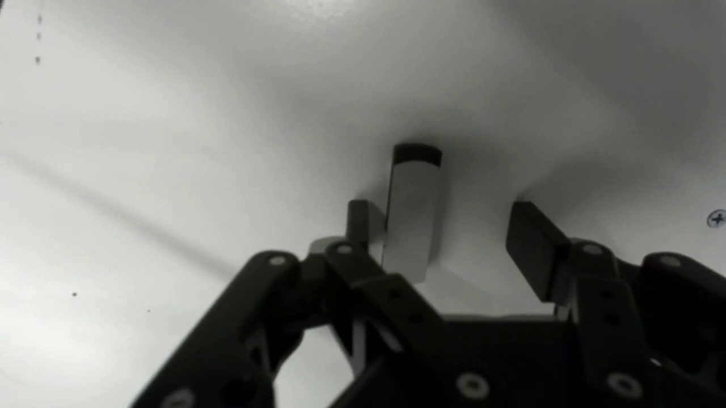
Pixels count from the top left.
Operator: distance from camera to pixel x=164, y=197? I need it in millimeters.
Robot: 158 mm.
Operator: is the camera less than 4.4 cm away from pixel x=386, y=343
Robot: No.
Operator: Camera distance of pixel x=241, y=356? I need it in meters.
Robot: 0.081 m.
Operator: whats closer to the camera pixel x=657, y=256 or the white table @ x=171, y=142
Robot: Pixel x=657, y=256.
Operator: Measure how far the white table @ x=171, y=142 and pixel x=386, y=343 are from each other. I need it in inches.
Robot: 4.4 in.
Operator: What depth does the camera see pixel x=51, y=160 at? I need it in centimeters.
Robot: 15.2 cm.
